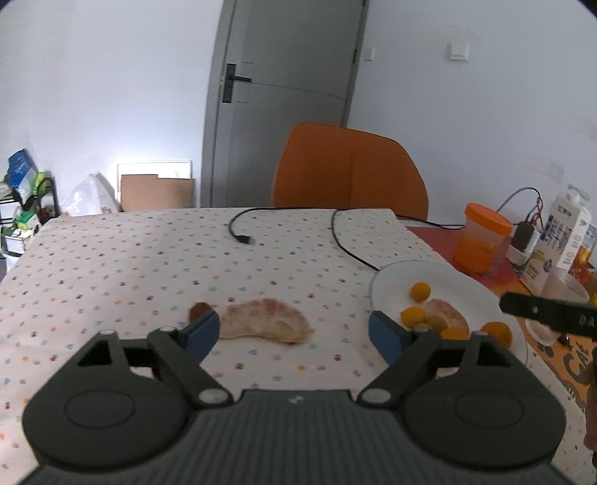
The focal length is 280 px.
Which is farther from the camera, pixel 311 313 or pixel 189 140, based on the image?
pixel 189 140

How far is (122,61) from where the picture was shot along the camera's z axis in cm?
104.7

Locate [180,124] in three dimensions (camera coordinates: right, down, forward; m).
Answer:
(-0.654, -0.708, 1.369)

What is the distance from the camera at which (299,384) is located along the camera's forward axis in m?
0.208

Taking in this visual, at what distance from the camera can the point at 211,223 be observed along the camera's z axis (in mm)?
427

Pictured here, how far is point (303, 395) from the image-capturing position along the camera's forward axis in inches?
2.35

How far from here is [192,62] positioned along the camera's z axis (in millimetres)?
1203

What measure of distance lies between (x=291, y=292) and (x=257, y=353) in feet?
0.314

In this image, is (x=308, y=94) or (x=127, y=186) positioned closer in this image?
(x=127, y=186)

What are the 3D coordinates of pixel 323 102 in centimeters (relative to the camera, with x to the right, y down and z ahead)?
(17.0, -90.6, 154.9)

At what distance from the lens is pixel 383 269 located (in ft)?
1.026

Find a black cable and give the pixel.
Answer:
(352, 255)

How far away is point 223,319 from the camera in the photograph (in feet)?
0.796

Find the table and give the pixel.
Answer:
[112,261]

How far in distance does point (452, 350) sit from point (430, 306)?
0.802ft

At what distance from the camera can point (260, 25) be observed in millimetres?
1177

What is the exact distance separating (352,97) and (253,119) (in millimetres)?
652

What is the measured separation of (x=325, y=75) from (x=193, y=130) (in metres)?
0.858

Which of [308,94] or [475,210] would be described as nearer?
[475,210]

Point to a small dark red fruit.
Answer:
(200, 310)
